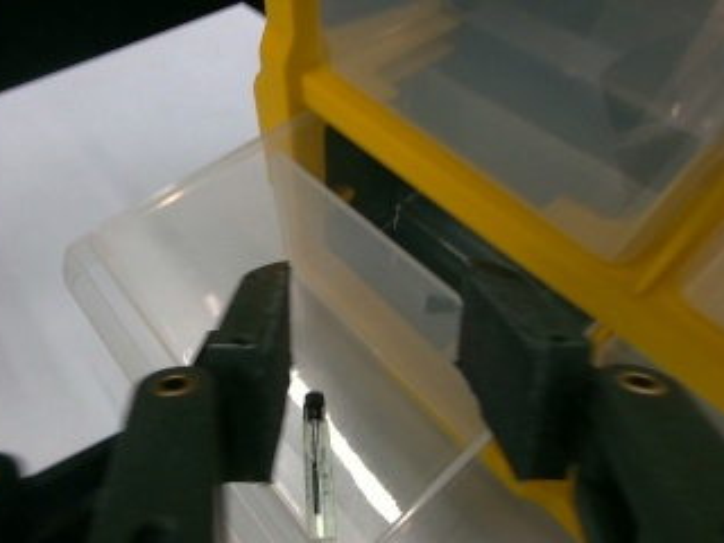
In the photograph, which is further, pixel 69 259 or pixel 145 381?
pixel 69 259

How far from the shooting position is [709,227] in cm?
9.6

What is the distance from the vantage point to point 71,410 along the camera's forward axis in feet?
0.704

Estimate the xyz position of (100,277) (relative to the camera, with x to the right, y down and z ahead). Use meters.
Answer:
(-0.073, 0.002, 0.133)

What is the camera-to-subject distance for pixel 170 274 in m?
0.172

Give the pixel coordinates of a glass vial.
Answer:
(317, 464)

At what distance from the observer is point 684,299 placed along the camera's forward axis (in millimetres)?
108

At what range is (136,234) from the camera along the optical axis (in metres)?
0.152

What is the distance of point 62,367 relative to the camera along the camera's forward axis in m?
0.227

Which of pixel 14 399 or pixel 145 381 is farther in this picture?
pixel 14 399

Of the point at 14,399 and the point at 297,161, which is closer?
the point at 297,161

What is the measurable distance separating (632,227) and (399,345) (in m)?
0.118

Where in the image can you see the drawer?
(186,281)

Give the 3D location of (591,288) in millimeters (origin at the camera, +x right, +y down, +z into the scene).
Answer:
(53, 4, 118)

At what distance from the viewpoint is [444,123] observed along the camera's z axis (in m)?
0.135

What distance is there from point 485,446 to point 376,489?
0.154ft

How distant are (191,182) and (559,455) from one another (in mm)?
131

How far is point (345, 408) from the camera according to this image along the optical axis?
21.9 centimetres

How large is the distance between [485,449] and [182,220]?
0.459 feet
